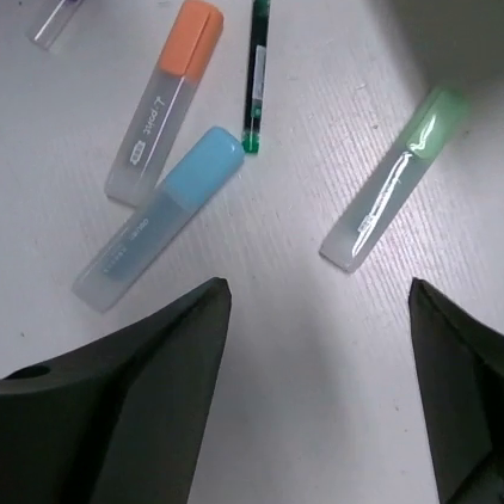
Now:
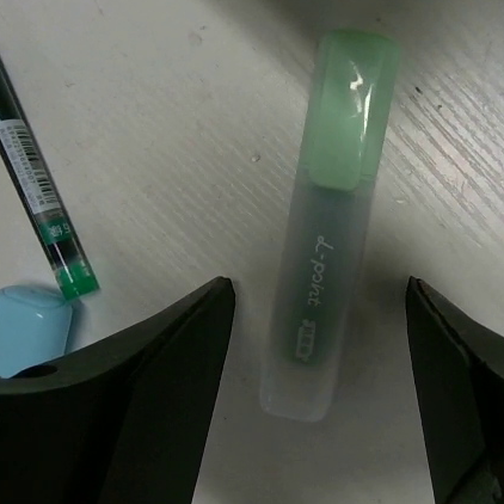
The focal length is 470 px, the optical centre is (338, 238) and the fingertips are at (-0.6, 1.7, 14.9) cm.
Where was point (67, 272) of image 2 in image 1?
[250, 135]
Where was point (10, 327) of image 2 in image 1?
[215, 147]
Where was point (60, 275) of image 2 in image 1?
[245, 135]
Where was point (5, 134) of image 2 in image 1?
[259, 53]
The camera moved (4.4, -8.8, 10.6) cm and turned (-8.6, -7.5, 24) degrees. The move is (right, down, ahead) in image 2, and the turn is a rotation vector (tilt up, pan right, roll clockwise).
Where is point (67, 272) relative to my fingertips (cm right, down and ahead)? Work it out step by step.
Match in image 1: (250, 135)
Lens distortion: small
With the camera's turn undone = (250, 135) rotated by (8.6, 7.5, -24) degrees = (259, 97)
Parallax in x = 259 − 67 = 192 px
Pixels from centre = 259 − 338 = -79 px
Depth = (focal length × move right − pixels from centre × move ahead) / parallax = (470 × 4.4 − (-79) × 10.6) / 192 = (2068 − (-837.4)) / 192 = 2905.4 / 192 = 15.1 cm
Right of the camera = (x − centre x) × depth / focal length = (67 − 338) × 15.1 / 470 = -8.7 cm
Down from the camera = (y − centre y) × depth / focal length = (272 − 238) × 15.1 / 470 = 1.1 cm
From the fingertips = (right, down, depth) − fingertips = (-8.7, 1.1, 15.1) − (-0.6, 1.7, 14.9) = (-8.1, -0.6, 0.2) cm
Between the fingers? no
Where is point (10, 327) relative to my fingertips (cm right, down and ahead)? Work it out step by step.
Match in image 1: (215, 147)
Lens distortion: small
With the camera's turn undone = (215, 147) rotated by (8.6, 7.5, -24) degrees = (234, 124)
Parallax in x = 234 − 10 = 224 px
Pixels from centre = 234 − 338 = -104 px
Depth = (focal length × move right − pixels from centre × move ahead) / parallax = (470 × 4.4 − (-104) × 10.6) / 224 = (2068 − (-1102.4)) / 224 = 3170.4 / 224 = 14.2 cm
Right of the camera ≈ -10.1 cm
Down from the camera ≈ 2.7 cm
From the fingertips = (right, down, depth) − fingertips = (-10.1, 2.7, 14.2) − (-0.6, 1.7, 14.9) = (-9.5, 1.0, -0.7) cm
Between the fingers? no
